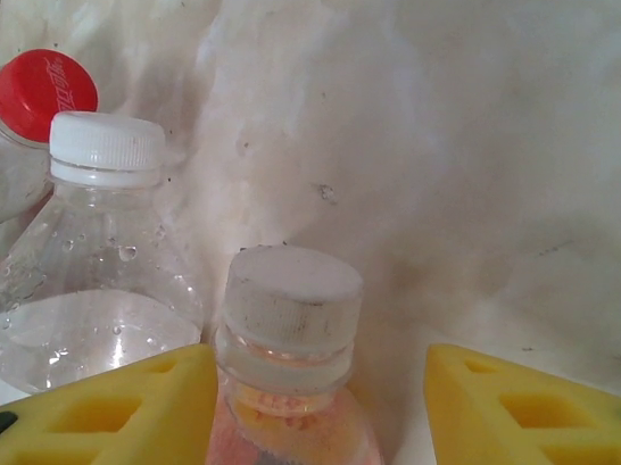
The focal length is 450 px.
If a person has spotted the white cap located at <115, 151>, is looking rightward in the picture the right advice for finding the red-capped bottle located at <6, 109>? no
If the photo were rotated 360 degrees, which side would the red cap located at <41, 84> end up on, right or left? left
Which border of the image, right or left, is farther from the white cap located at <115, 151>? right
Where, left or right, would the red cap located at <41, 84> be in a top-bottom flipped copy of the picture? left
